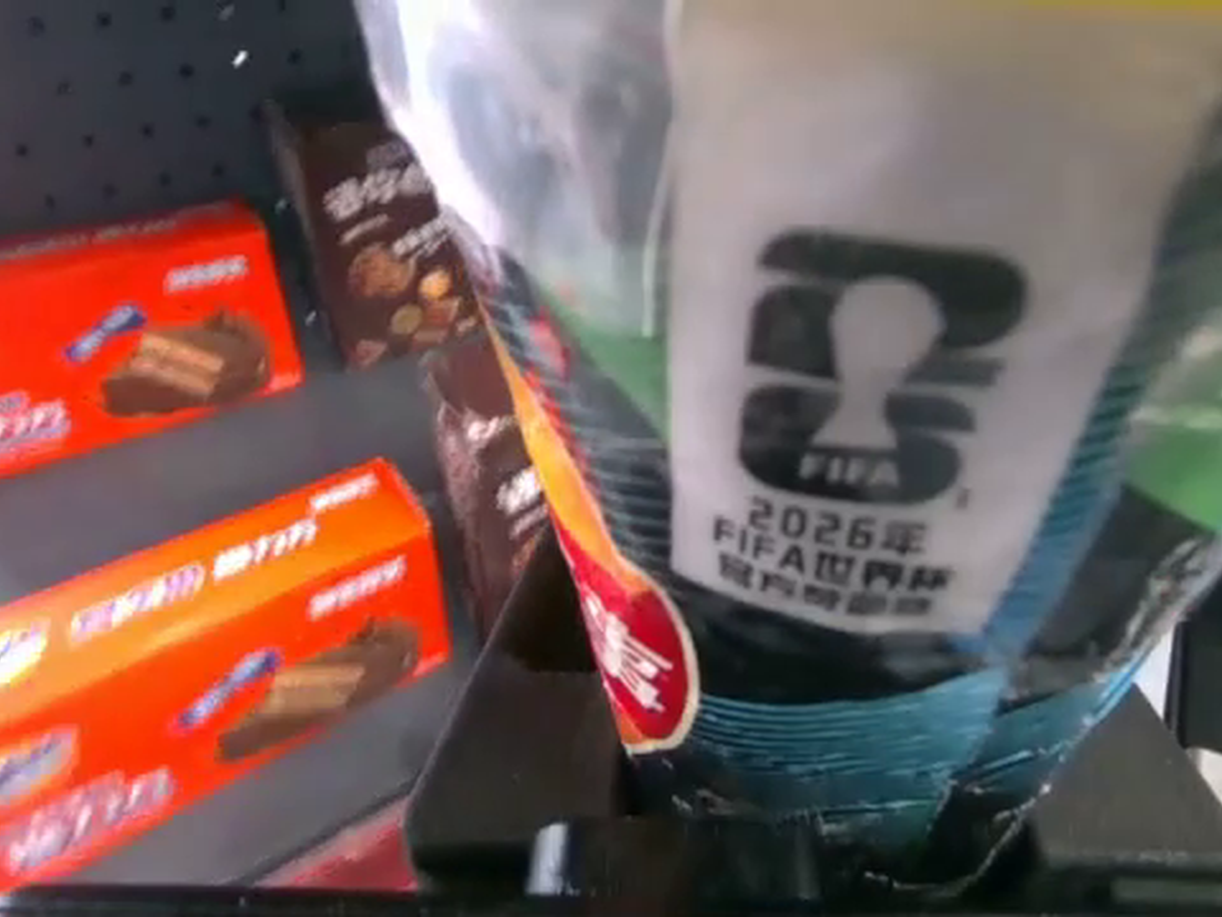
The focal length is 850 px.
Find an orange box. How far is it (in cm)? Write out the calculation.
Position in the image: (77, 334)
Edges: (48, 236), (105, 445)
Size in pixels = sqrt((105 - 48)^2 + (445 - 236)^2) = 217 px
Physical size ≈ 9.6 cm
Depth = focal length * physical size / size in pixels = 850 * 9.6 / 217 = 37.6 cm
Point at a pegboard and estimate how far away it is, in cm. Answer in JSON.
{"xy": [72, 103], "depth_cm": 33.6}
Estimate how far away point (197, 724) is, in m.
0.261
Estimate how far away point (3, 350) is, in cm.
34.0
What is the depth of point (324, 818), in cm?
29.8
